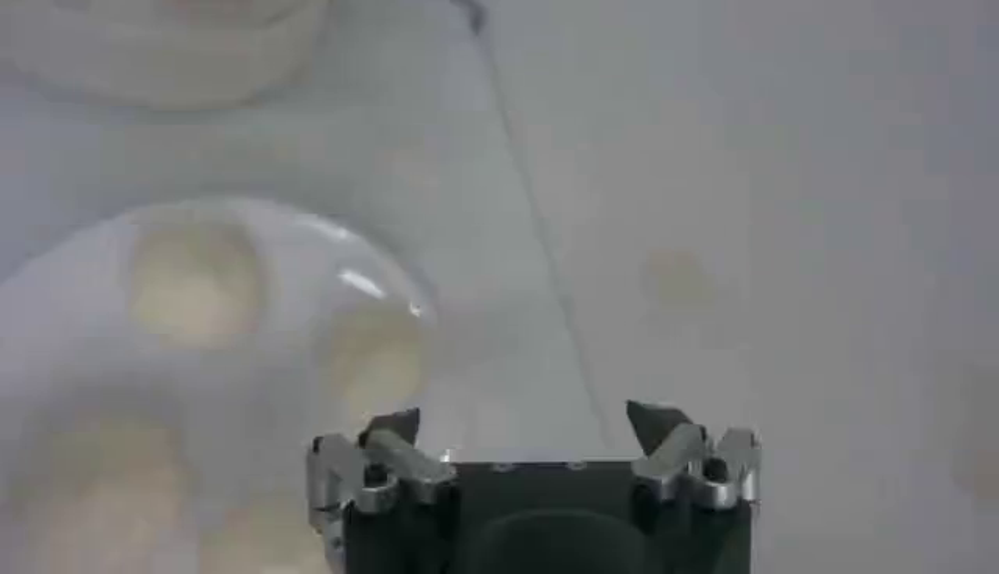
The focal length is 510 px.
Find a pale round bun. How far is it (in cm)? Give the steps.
Pixel: (195, 279)
Opposite edges: (197, 219), (197, 347)
Size in pixels = 347 - 219 = 128 px
Real size ≈ 8.8 cm
Distance = focal length · real size / size in pixels = 510 · 8.8 / 128 = 35.1 cm
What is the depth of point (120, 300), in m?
0.321
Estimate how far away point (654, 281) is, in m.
0.451
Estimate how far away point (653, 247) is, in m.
0.448
